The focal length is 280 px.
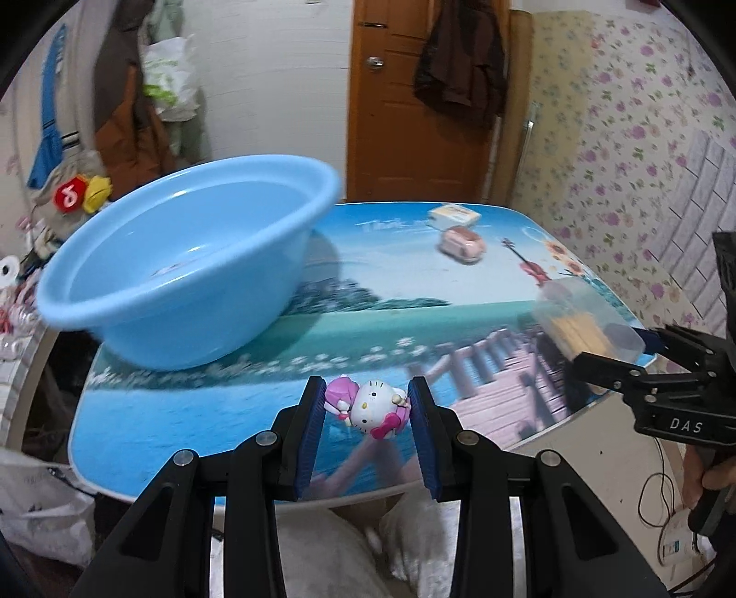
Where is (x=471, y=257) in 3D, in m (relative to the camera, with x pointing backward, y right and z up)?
(-0.271, 0.106, 0.055)

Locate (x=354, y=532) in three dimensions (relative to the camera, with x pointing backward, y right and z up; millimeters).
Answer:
(-194, -11, -194)

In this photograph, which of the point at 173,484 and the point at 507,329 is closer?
the point at 173,484

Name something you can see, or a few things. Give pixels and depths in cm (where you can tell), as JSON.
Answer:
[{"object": "light blue basin", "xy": [184, 258]}, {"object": "small white-and-pink cat figurine", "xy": [368, 407], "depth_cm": 10.7}]

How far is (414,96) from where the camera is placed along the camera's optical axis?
1.167 m

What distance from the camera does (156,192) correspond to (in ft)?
0.737

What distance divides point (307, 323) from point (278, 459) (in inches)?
5.61

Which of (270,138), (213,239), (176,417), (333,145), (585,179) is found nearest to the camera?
(176,417)

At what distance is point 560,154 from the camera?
3.333 feet

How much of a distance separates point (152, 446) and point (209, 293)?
0.366 feet

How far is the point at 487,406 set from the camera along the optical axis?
0.162 metres

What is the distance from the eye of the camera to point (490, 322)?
0.721 ft

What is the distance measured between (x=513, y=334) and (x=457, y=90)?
1375 millimetres

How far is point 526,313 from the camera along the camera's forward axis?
23.0 cm

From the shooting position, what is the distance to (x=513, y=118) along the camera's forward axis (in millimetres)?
1156

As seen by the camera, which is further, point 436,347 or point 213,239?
point 213,239

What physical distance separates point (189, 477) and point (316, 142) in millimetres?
1559

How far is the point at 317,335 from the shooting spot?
20.1 cm
